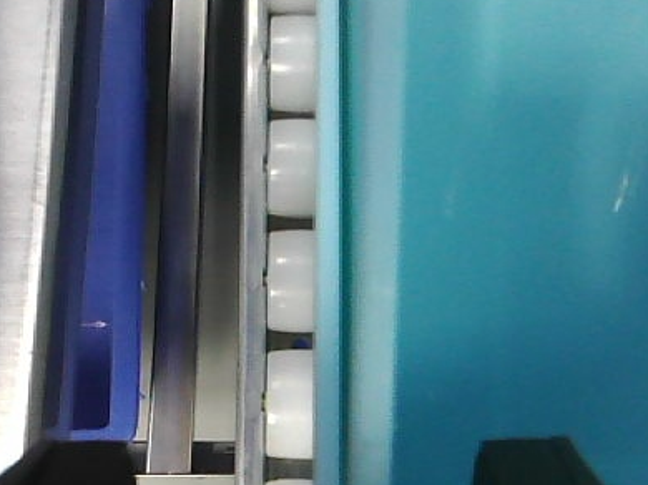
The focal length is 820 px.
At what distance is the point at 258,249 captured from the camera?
0.236 m

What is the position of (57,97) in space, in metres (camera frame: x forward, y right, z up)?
(0.225, -0.073, 0.040)

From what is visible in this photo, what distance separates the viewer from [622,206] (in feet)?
0.693

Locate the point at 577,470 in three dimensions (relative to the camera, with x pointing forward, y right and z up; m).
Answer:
(0.097, 0.030, -0.027)

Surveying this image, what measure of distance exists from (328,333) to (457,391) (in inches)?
3.29

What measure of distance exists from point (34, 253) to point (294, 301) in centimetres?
7.1

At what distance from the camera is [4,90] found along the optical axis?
0.729 feet

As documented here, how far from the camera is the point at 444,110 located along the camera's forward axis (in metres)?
0.217

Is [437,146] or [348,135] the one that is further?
[437,146]

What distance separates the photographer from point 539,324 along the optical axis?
209 mm

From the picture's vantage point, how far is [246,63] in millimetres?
255

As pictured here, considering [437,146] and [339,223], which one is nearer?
[339,223]

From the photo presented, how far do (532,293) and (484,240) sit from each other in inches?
0.71

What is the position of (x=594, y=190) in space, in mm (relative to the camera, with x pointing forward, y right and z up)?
(212, 68, 13)

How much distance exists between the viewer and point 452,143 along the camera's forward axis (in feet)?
0.710

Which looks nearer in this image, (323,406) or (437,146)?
(323,406)

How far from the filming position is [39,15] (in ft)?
0.752

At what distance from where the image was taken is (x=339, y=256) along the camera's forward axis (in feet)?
0.459

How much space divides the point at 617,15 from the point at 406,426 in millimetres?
117

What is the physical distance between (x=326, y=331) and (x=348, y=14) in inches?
2.34

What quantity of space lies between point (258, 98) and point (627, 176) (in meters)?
0.107
